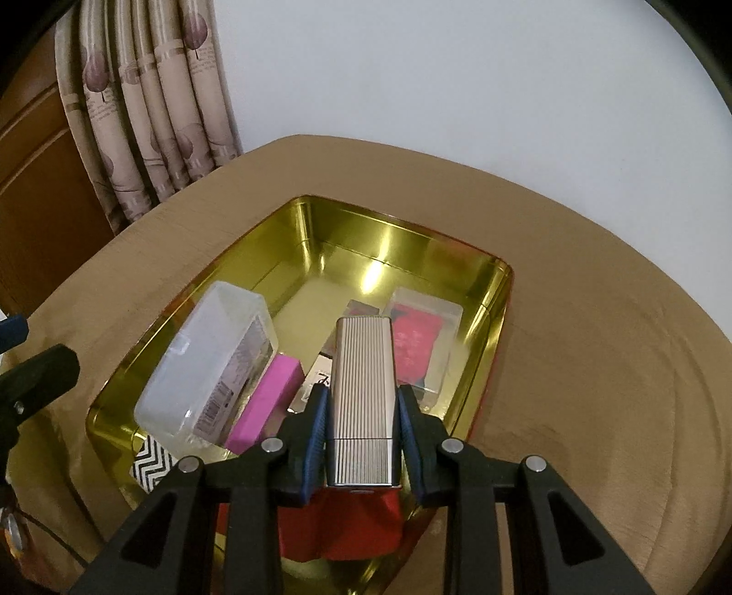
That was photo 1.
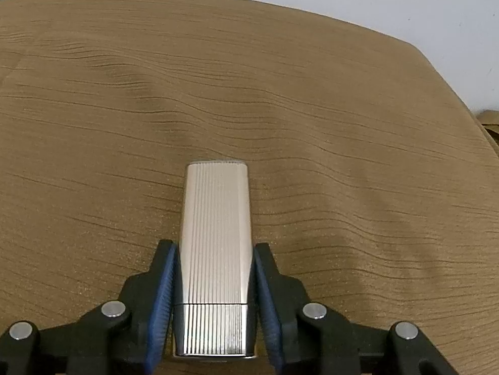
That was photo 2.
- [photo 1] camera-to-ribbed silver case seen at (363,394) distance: 10.6 cm
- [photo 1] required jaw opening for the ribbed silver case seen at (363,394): 2.5 cm
